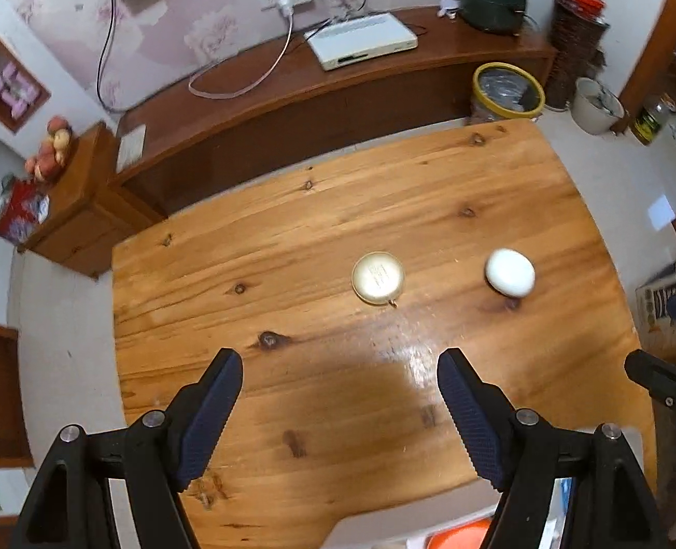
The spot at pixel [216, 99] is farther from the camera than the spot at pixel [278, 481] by 60.3 centimetres.
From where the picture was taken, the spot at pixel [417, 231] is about 33.3 centimetres away.
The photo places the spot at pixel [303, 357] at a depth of 31.1 centimetres.
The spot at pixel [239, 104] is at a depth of 84.5 centimetres.
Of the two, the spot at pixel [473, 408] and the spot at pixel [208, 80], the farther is the spot at pixel [208, 80].
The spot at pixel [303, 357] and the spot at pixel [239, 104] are 85.0 centimetres apart.
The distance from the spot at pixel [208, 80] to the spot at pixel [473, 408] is 123.3 centimetres.
